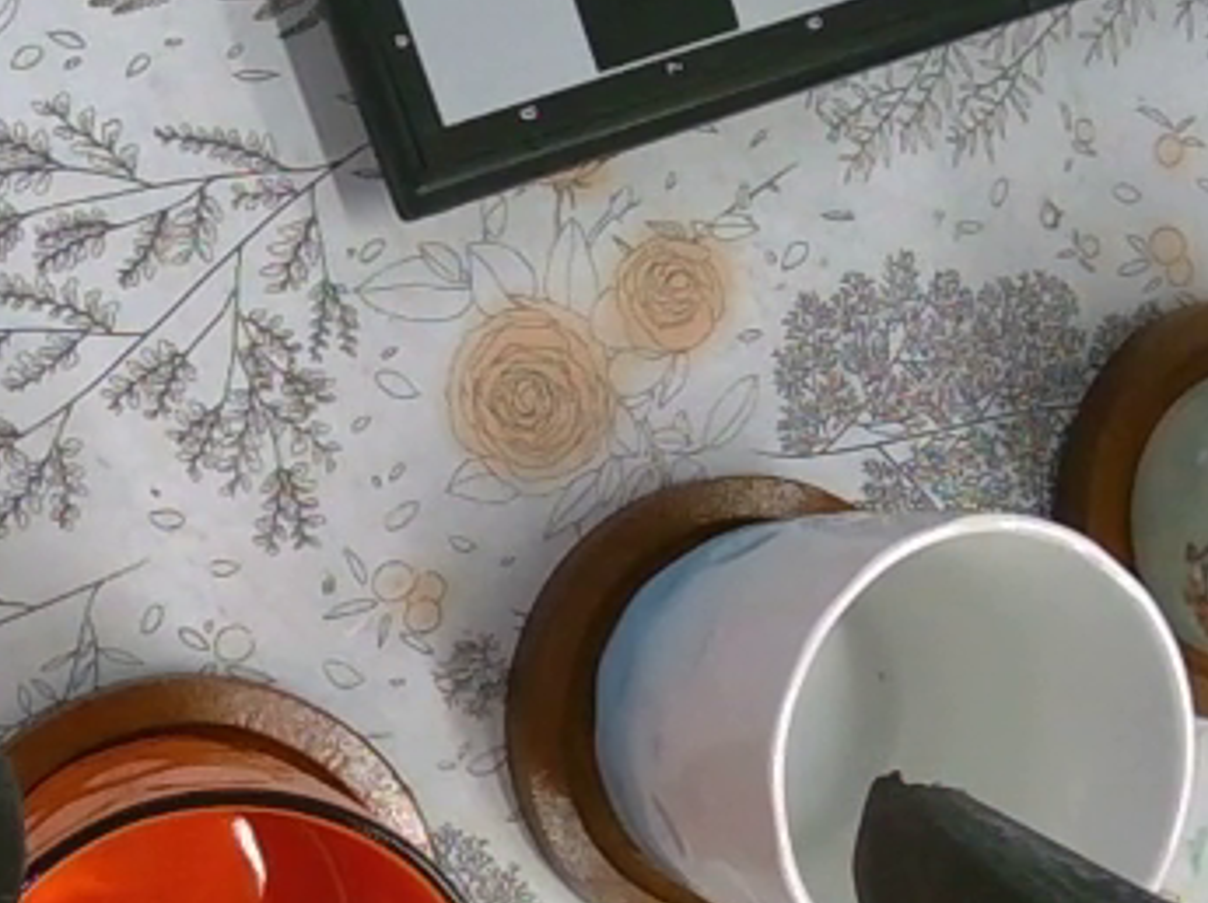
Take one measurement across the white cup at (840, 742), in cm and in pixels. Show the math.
Actual size ≈ 11.0 cm
Endpoints: (617, 815), (1170, 635)
Apparent size = sqrt((1170 - 617)^2 + (815 - 635)^2) = 582 px
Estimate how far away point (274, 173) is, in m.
0.312
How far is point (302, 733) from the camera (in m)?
0.310
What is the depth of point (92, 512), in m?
0.304
